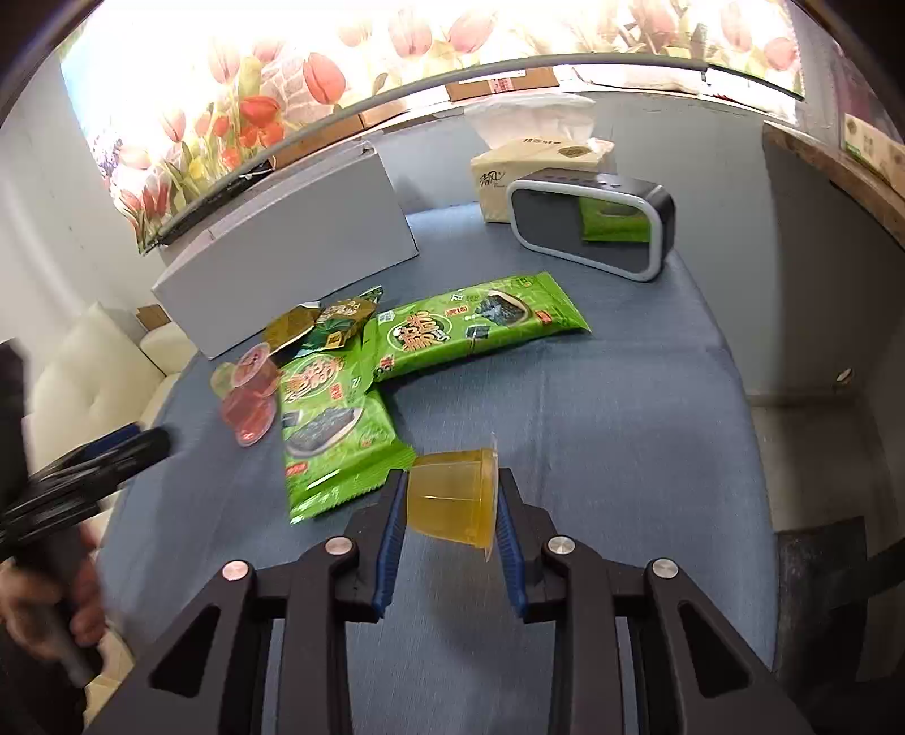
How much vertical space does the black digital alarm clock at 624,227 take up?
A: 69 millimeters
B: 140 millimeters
A
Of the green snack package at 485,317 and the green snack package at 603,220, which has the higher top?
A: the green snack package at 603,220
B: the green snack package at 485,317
A
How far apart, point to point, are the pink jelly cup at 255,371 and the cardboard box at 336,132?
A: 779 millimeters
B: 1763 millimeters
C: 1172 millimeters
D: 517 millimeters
D
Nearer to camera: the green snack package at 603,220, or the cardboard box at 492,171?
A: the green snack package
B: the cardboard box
A
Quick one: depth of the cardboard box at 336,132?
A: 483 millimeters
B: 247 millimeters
A
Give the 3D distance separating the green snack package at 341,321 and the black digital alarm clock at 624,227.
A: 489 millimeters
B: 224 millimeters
B
